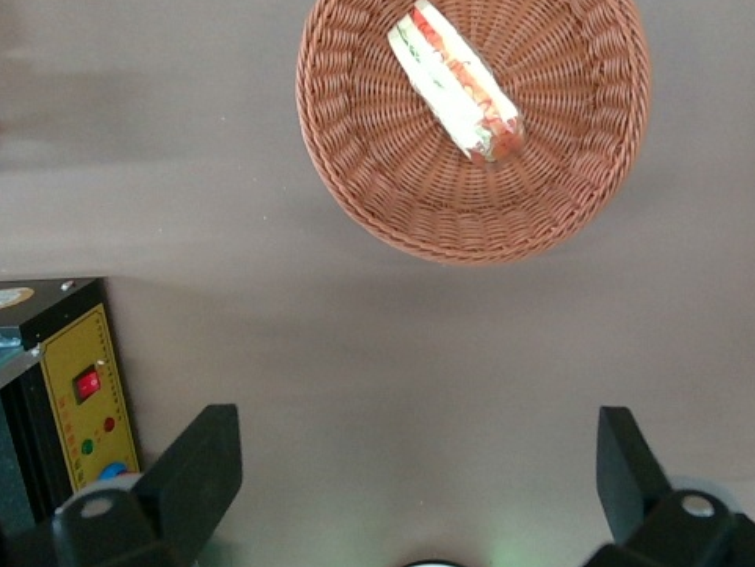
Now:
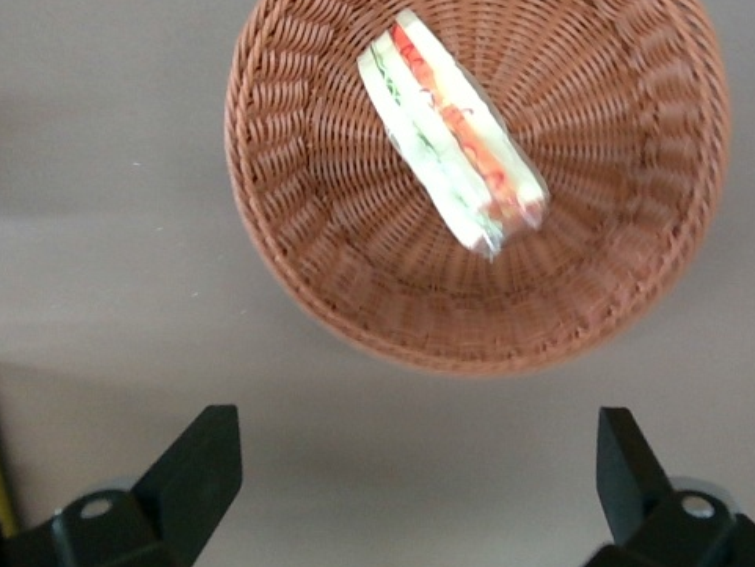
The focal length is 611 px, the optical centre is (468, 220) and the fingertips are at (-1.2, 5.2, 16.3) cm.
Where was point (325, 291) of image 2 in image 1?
[366, 203]
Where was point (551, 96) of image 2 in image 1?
[526, 58]
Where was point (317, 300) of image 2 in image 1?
[361, 209]
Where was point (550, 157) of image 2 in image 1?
[526, 103]
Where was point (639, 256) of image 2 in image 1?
[593, 173]
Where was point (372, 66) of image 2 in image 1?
[398, 38]
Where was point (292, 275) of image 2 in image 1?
[343, 190]
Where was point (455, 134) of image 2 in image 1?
[458, 78]
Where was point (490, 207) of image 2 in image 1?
[482, 122]
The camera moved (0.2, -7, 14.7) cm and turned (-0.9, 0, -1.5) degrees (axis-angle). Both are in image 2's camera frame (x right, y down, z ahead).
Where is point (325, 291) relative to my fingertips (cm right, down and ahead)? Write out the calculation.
Match in image 1: (366, 203)
Lens distortion: small
Without the rotation = (366, 203) rotated by (0.9, 0, 1.5) degrees = (367, 191)
Shift in y = 191 - 291 = -100 px
Pixels from centre = 191 - 220 = -29 px
Depth = (focal length * move down - pixels from centre * move ahead) / shift = (611 * (-7) - (-29) * 14.7) / (-100) = (-4277 - (-426.3)) / (-100) = -3850.7 / (-100) = 38.5 cm
Right of the camera = (x - centre x) * depth / focal length = (325 - 468) * 38.5 / 611 = -9.0 cm
Down from the camera = (y - centre y) * depth / focal length = (291 - 220) * 38.5 / 611 = 4.5 cm
From the fingertips = (right, down, depth) - fingertips = (-9.0, 4.5, 38.5) - (-1.2, 5.2, 16.3) = (-7.8, -0.7, 22.2) cm
Between the fingers? no
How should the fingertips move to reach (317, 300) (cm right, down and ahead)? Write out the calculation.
Match in image 1: (361, 209)
Lens distortion: small
Without the rotation = (361, 209) rotated by (0.9, 0, 1.5) degrees = (361, 197)
Shift in y = 197 - 300 = -103 px
Pixels from centre = 197 - 220 = -23 px
Depth = (focal length * move down - pixels from centre * move ahead) / shift = (611 * (-7) - (-23) * 14.7) / (-103) = (-4277 - (-338.1)) / (-103) = -3938.9 / (-103) = 38.2 cm
Right of the camera = (x - centre x) * depth / focal length = (317 - 468) * 38.2 / 611 = -9.4 cm
Down from the camera = (y - centre y) * depth / focal length = (300 - 220) * 38.2 / 611 = 5.0 cm
From the fingertips = (right, down, depth) - fingertips = (-9.4, 5.0, 38.2) - (-1.2, 5.2, 16.3) = (-8.2, -0.2, 21.9) cm
Between the fingers? no
